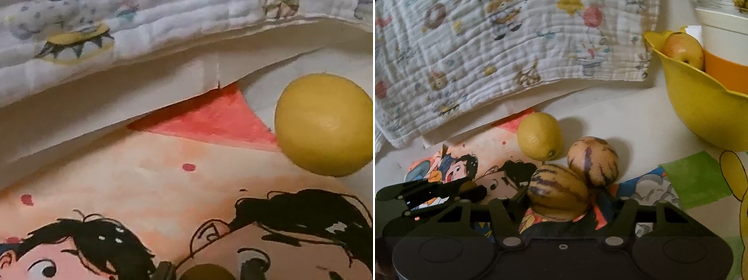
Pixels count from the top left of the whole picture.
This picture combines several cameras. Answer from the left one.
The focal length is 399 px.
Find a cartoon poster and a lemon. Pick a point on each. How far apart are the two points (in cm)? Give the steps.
Cartoon poster: at (107, 200), depth ≈ 21.1 cm
Lemon: at (327, 124), depth ≈ 19.6 cm
Difference in the image plane ≈ 12.2 cm
Depth difference = 21.1 - 19.6 = 1.5 cm
Distance = √(difference in the image plane² + depth difference²) = √(12.2² + 1.5²) = 12.3 cm
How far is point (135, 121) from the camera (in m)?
0.236
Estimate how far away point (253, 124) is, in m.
0.251
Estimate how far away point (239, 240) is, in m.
0.190
